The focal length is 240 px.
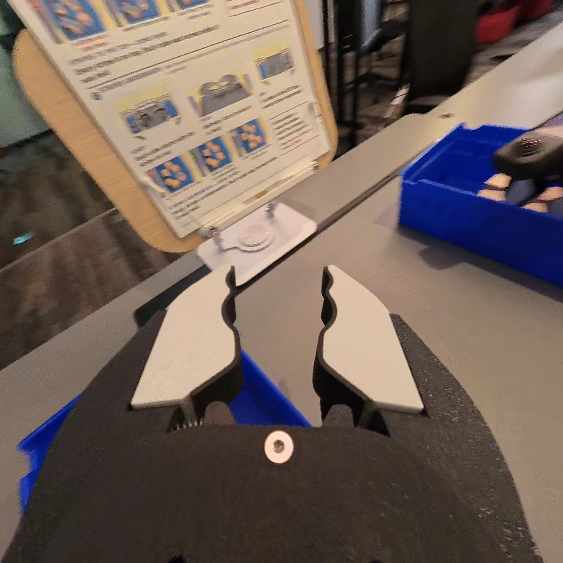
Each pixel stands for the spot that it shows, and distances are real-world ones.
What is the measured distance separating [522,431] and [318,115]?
1.531 ft

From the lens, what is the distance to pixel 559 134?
0.233m

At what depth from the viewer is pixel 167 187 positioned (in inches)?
11.37

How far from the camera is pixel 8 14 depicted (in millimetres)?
3755

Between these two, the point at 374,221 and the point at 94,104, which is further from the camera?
the point at 374,221

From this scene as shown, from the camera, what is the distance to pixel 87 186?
280.5cm

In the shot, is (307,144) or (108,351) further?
(108,351)

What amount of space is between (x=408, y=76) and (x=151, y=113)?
1.307 m

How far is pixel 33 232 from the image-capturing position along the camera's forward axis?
234.2cm

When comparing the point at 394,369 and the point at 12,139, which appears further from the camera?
the point at 12,139

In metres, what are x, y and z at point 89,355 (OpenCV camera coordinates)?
(-0.323, 0.124, 0.398)

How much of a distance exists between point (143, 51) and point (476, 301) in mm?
504

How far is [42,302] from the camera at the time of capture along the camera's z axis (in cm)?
165.2

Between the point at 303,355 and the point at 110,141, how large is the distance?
1.116ft

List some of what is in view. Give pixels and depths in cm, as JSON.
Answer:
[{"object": "instruction sheet", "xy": [188, 106], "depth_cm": 27.4}, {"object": "grey table", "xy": [396, 304], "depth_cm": 35.4}]

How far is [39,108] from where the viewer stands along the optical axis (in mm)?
220

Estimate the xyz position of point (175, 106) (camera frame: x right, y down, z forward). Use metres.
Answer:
(-0.120, -0.198, 0.268)

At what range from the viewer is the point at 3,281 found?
6.255ft
